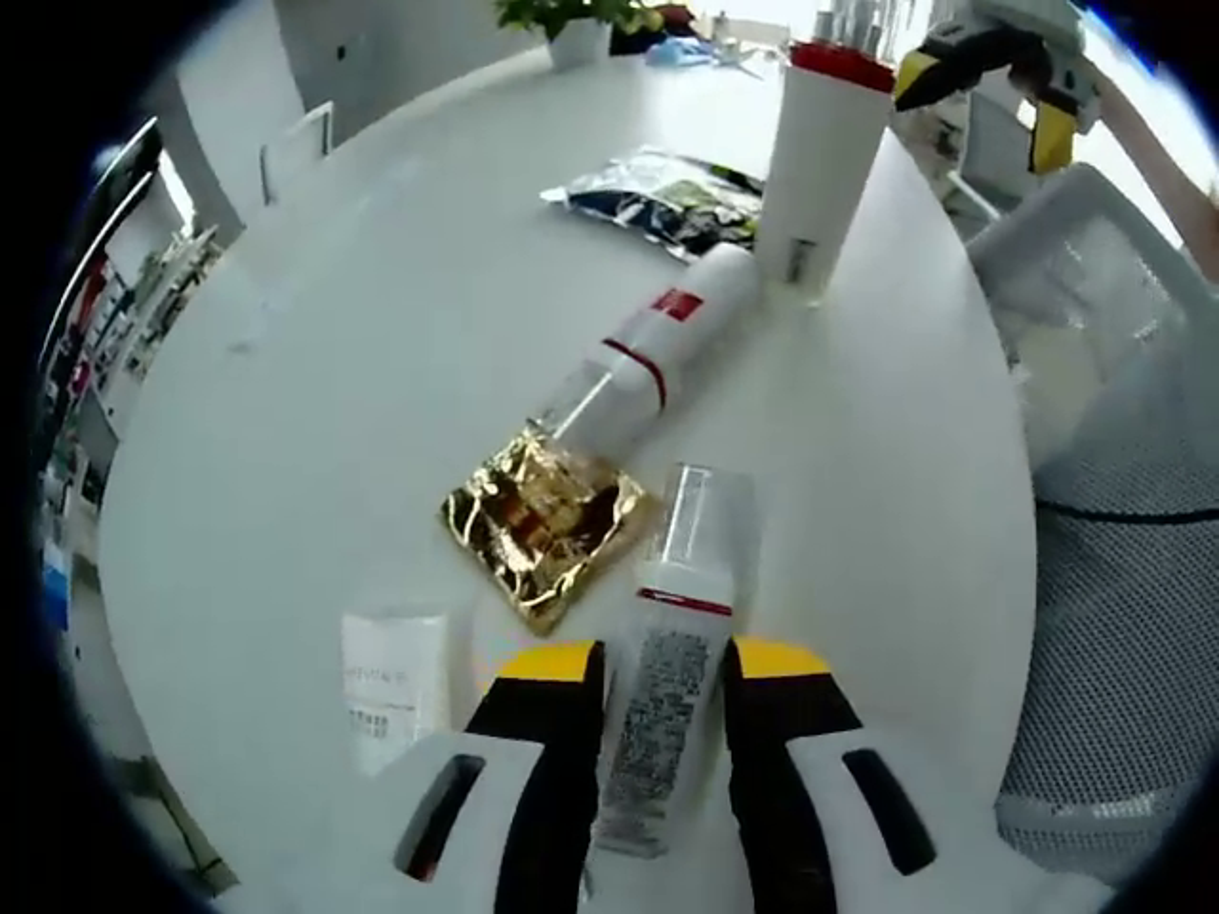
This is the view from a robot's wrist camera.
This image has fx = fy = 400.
how wide the gold foil packet @ (543, 526) is? Roughly is fine. Say it as you would aloud.
Six centimetres.
What's the length of the vector from the dark sachet @ (658, 195) to the white tube @ (635, 366)? Roughly is fine. Say it as you would aloud.
Seventeen centimetres.
Can you measure the small white box @ (389, 676) to the white table @ (343, 381)? Roughly is fine. Say it as you would aloud.
Sixteen centimetres.
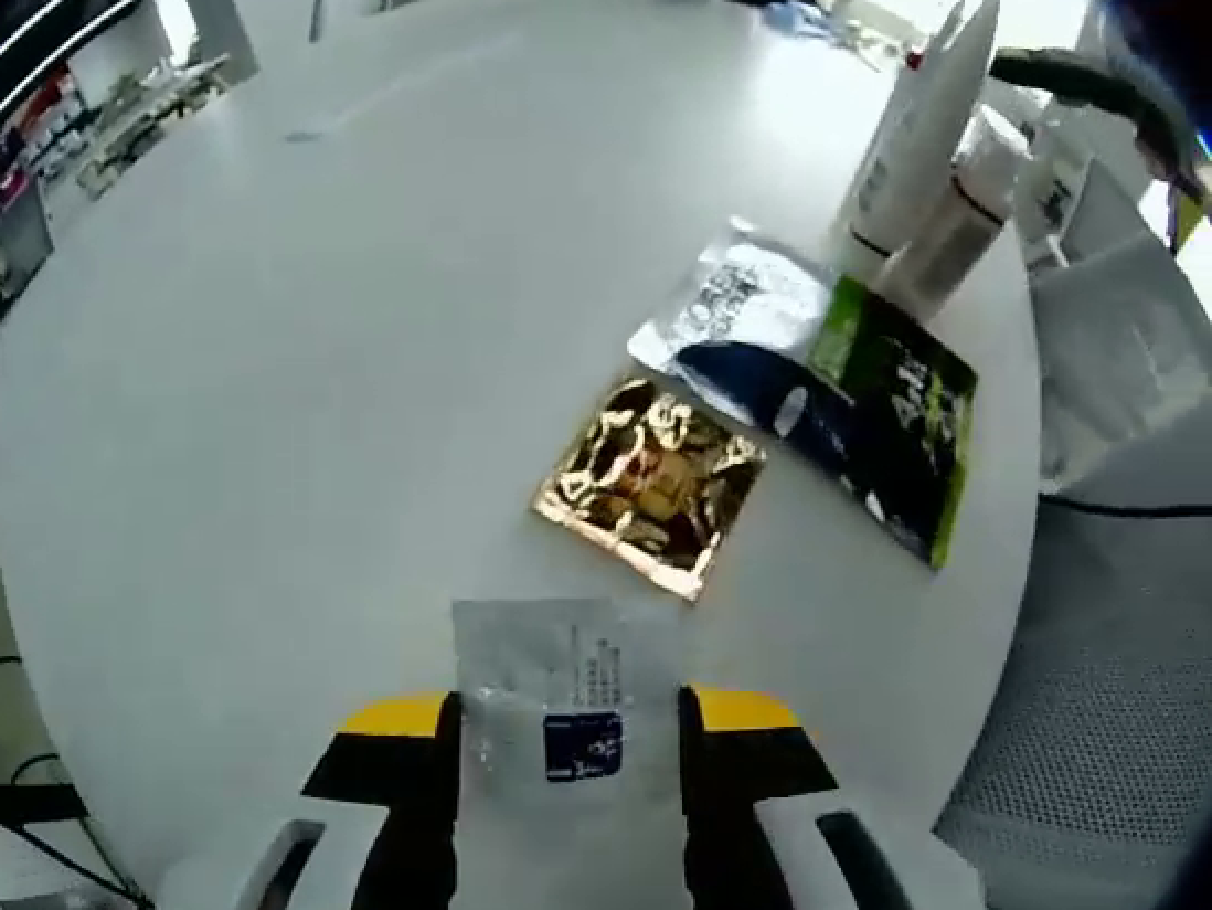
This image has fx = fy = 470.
how wide the gold foil sachet @ (652, 480) is? Roughly is fine. Say it as you would aloud.
Six centimetres.
What's the length of the vector from the silver sachet @ (734, 310) to the gold foil sachet @ (652, 480)? Roughly is fine. Say it as you would aloud.
Nine centimetres.
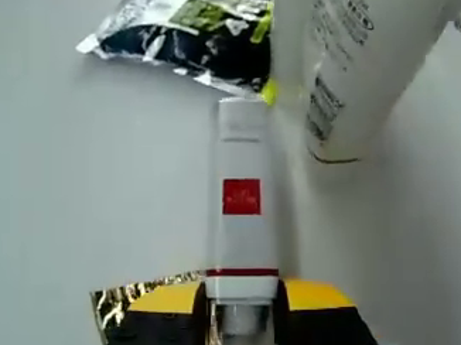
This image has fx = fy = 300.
What's the length of the vector from the dark foil sachet @ (191, 24) to the red square @ (242, 181)? Roughly is fine. Say it as you would aloud.
Thirteen centimetres.
